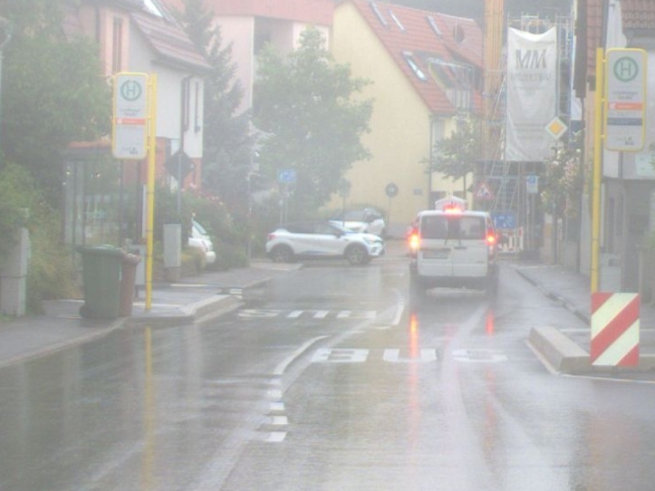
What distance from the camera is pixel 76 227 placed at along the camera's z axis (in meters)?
50.3

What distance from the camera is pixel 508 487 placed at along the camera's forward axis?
3175cm

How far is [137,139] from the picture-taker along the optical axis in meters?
51.7

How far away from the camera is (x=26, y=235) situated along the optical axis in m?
44.3

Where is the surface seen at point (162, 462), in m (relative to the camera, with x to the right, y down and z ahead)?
(-2.60, 3.40, 49.10)

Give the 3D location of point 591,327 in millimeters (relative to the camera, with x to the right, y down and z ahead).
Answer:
(2701, 831, 31719)

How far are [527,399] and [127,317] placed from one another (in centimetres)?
1529

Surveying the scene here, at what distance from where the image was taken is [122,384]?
152ft

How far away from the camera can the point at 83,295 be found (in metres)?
50.2

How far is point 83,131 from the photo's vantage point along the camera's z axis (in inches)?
2398

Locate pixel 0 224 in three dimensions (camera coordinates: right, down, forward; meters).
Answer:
(-4.35, -0.28, 41.66)

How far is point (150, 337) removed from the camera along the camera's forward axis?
1838 inches

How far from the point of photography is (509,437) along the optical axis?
31.9 m
